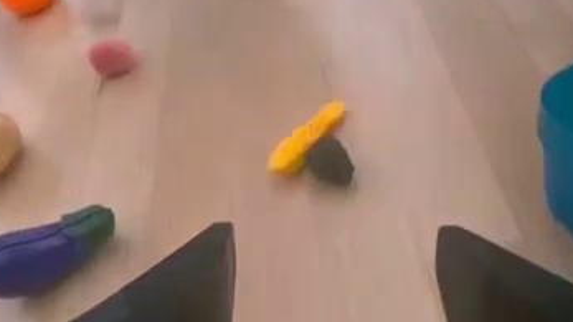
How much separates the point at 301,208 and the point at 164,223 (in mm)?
81

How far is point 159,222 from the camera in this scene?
310 millimetres

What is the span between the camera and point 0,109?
16.61 inches

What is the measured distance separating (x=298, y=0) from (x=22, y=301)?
283 millimetres

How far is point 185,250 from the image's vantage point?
0.089 m

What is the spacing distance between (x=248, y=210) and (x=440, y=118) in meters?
0.121

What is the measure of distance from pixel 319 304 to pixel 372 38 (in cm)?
19.2

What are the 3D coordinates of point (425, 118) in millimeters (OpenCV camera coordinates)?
(80, -25, 309)

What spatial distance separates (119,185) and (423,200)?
0.605 feet

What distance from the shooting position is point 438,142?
0.969ft

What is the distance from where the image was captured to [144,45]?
1.416ft

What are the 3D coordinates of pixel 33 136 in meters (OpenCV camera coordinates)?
(-0.182, -0.018, 0.388)

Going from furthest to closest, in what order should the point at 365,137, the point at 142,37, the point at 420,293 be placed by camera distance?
the point at 142,37 → the point at 365,137 → the point at 420,293

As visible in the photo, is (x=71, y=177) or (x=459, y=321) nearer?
(x=459, y=321)

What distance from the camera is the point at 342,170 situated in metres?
0.286

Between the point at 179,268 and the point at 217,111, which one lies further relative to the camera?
the point at 217,111

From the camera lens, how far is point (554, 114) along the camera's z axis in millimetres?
206

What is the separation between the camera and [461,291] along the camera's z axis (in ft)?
0.307

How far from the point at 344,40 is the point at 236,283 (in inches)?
7.37

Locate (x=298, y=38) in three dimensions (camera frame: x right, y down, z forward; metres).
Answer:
(0.009, -0.087, 0.386)

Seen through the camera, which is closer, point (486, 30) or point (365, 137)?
point (365, 137)

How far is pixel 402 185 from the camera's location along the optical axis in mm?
284

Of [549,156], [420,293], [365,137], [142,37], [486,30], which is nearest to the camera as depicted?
[549,156]
